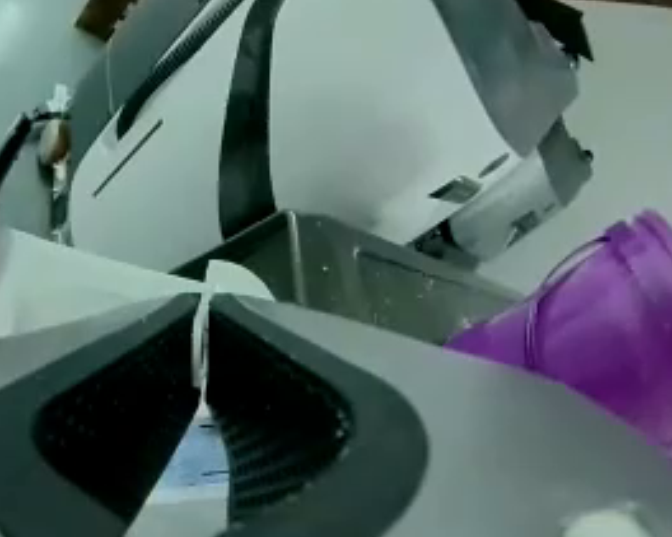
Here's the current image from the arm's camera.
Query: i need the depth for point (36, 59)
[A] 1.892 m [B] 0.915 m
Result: [B]
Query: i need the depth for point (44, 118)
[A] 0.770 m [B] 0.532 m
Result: [A]
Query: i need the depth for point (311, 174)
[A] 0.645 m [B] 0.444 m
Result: [B]
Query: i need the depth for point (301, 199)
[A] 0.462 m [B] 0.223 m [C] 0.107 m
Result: [A]
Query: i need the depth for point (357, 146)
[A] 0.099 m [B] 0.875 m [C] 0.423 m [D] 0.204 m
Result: [C]
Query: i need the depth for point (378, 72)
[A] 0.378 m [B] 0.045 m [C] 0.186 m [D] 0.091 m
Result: [A]
